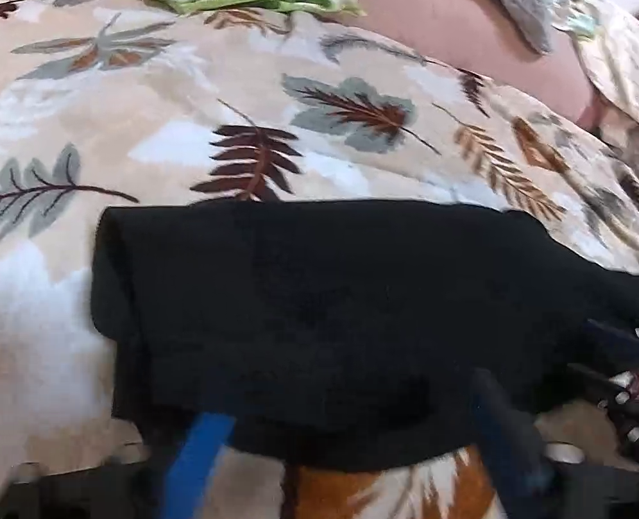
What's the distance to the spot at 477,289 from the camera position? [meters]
0.203 m
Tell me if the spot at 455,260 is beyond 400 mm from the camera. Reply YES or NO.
NO
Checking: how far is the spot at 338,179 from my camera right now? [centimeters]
26.7 cm
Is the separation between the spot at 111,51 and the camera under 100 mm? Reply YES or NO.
NO
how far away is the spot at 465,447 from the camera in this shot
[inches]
6.8 in
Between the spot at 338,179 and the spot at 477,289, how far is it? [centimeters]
12.1 cm
